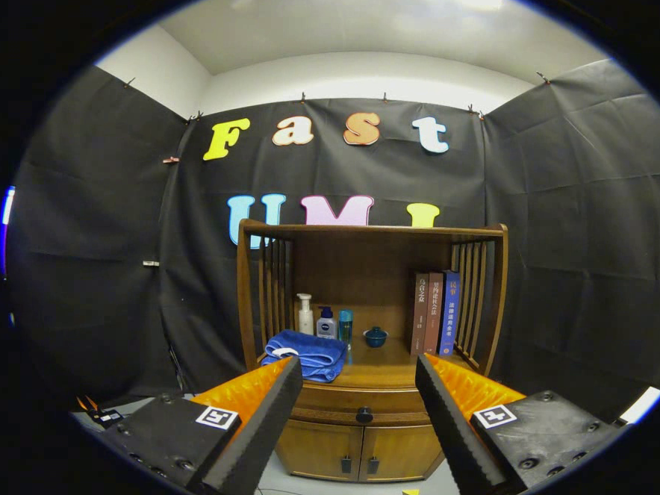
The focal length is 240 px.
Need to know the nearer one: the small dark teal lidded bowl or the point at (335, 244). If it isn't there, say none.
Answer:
The small dark teal lidded bowl.
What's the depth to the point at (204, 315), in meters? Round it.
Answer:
1.18 m.
